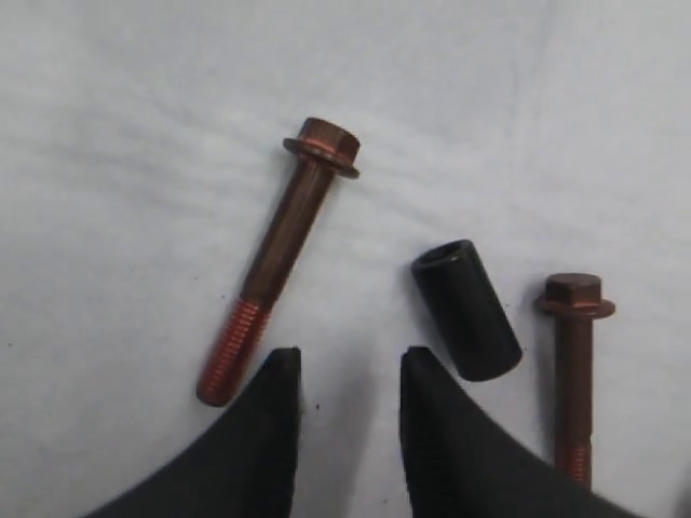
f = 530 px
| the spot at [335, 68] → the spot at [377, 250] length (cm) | 4.8 |
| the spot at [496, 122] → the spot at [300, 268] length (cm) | 6.6 |
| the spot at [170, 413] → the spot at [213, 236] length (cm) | 4.5 |
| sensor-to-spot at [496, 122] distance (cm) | 14.5 |
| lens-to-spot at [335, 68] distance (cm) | 13.6 |
